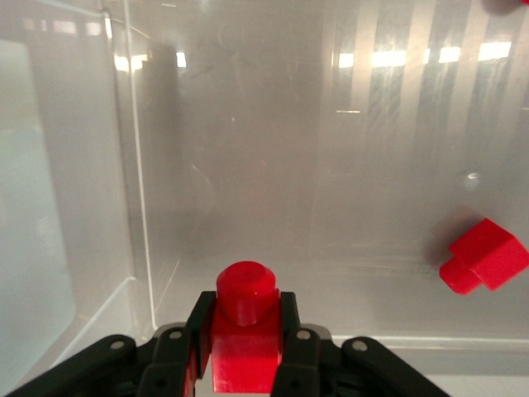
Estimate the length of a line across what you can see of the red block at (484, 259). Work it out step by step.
Actual size ≈ 5.9 cm
Endpoints: (450, 287), (514, 236)
Size in the image = √((514 − 450)² + (287 − 236)²) = 82 px
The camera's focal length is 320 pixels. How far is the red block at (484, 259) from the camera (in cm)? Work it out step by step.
Distance from the camera = focal length × actual size / size in the image = 320 × 5.9 / 82 = 23.0 cm
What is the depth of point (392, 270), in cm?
27.0
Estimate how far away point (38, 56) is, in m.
0.205
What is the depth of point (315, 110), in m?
0.221
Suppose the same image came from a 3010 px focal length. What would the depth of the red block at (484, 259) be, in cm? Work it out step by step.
Distance from the camera = focal length × actual size / size in the image = 3010 × 5.9 / 82 = 216.6 cm
